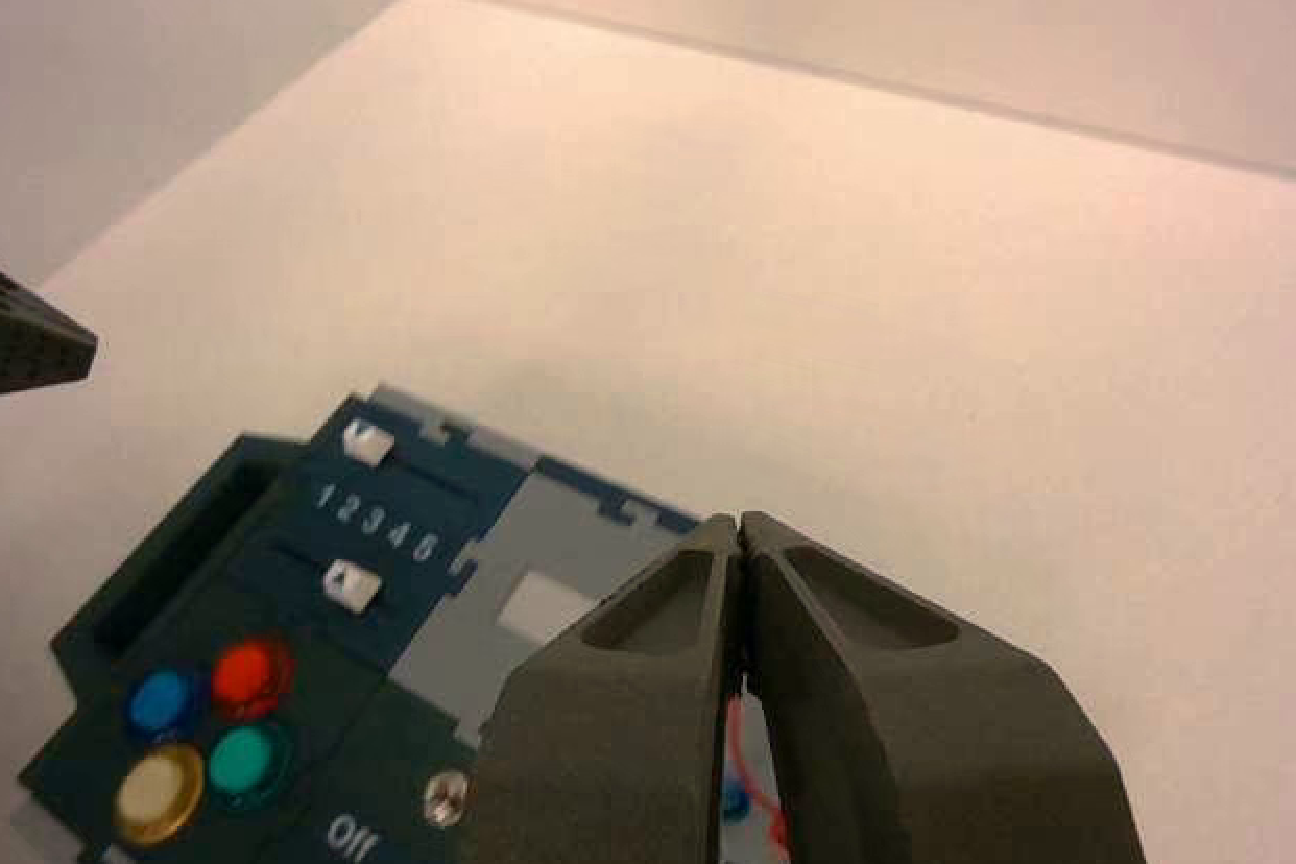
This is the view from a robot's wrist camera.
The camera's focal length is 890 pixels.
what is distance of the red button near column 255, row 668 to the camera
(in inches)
around 13.3 in
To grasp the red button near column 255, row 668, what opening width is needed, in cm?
around 3.0 cm
